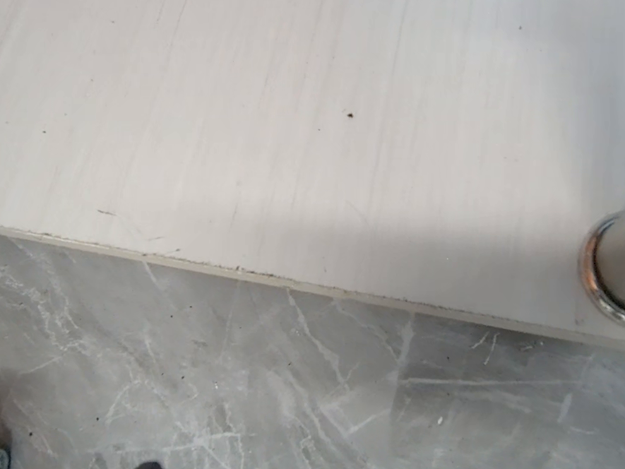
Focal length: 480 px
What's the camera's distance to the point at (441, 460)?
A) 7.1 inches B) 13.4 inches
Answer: A
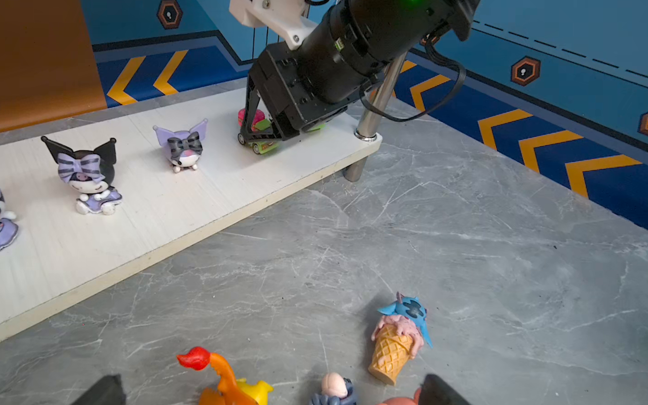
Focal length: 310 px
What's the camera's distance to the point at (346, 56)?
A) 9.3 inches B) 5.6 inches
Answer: A
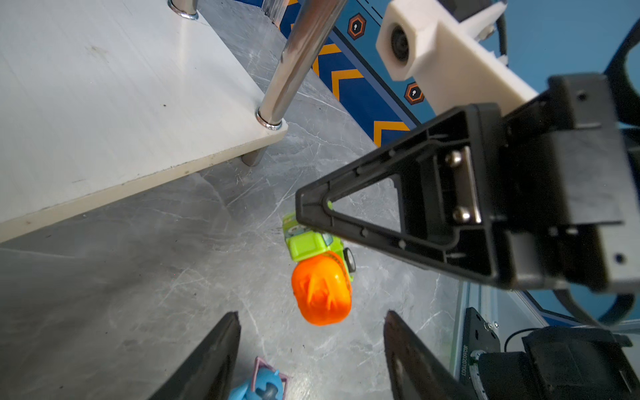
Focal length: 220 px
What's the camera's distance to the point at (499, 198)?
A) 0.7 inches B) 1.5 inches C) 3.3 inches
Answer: C
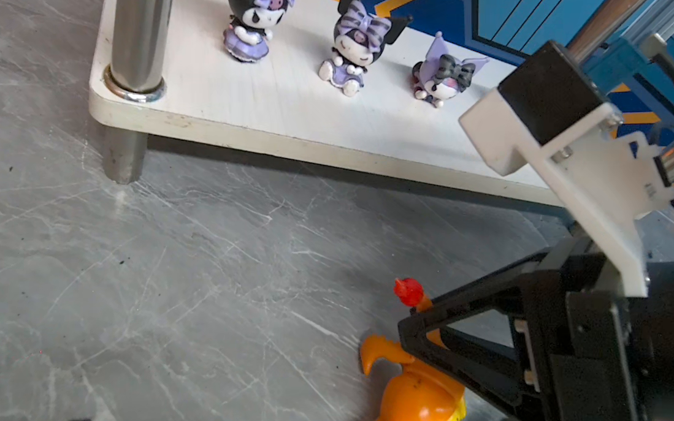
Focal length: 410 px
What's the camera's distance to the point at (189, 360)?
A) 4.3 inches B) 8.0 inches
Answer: B
